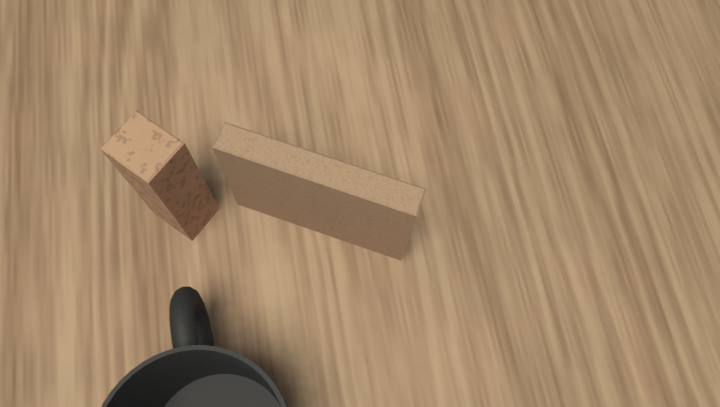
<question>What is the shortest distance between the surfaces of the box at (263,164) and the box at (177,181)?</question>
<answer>Approximately 0.9 cm.</answer>
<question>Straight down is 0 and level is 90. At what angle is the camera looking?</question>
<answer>Approximately 20°.</answer>
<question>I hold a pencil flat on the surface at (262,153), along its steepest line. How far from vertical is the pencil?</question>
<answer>Approximately 90°.</answer>
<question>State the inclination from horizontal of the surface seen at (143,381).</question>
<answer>Approximately 88°.</answer>
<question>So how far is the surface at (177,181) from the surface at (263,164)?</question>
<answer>Approximately 3.8 cm.</answer>
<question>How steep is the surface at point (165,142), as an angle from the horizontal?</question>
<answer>Approximately 0°.</answer>
